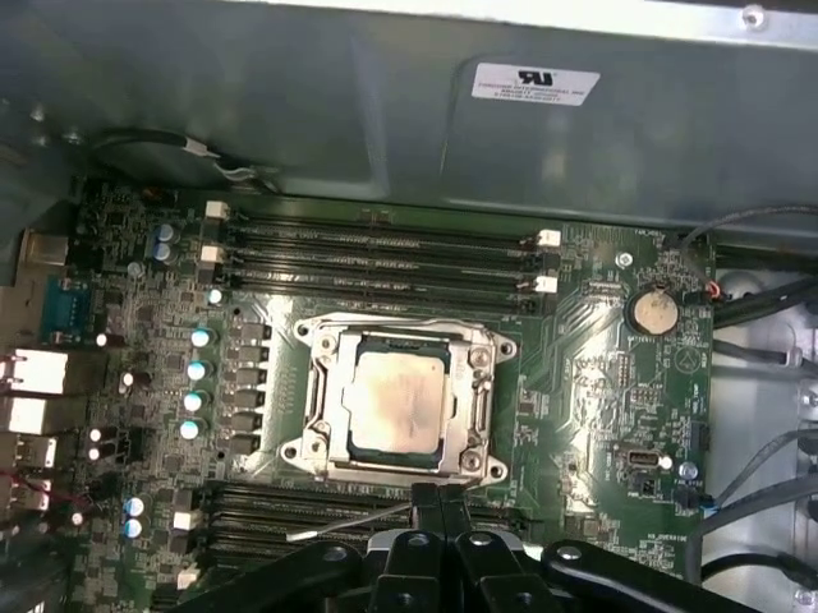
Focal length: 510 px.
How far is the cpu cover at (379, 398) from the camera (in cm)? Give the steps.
Physical span: about 8.2 cm
Edge pixels: (307, 393), (491, 407)
Span in pixels = sqrt((491 - 307)^2 + (407 - 393)^2) = 185 px
Depth = focal length * physical span / span in pixels = 510 * 8.2 / 185 = 22.6 cm
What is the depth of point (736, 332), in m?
0.251
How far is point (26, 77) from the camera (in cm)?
15.1
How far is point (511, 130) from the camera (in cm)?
15.7
